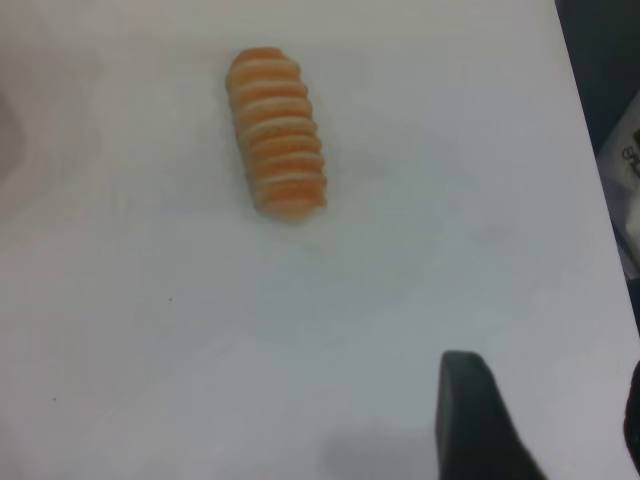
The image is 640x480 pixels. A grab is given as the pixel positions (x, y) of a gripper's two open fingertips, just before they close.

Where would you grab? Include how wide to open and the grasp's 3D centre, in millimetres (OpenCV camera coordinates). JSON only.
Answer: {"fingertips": [[225, 148], [327, 130]], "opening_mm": 85, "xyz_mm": [-31, -86, 495]}

